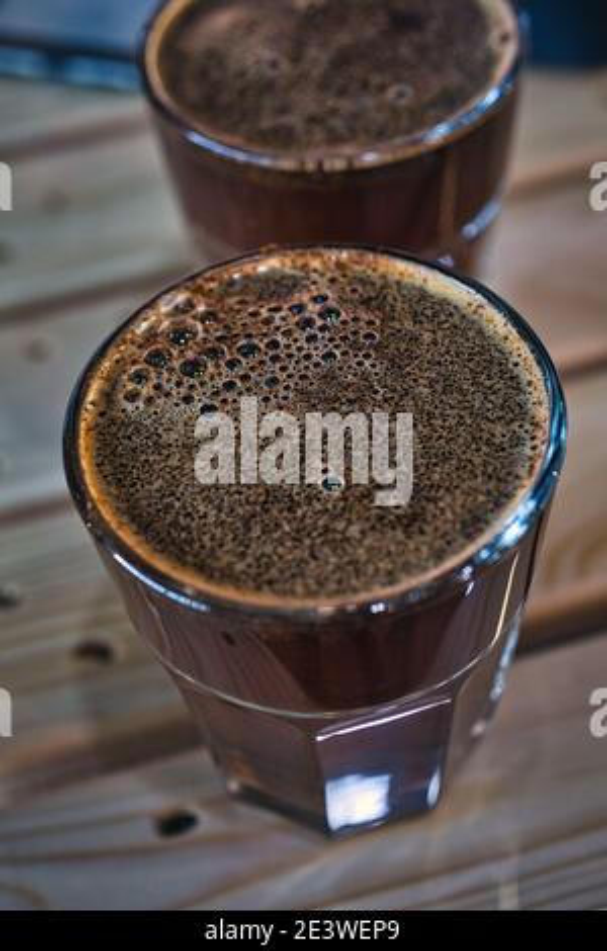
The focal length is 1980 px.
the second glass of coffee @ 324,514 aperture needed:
3.3 inches.
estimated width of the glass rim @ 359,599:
3.2 inches.
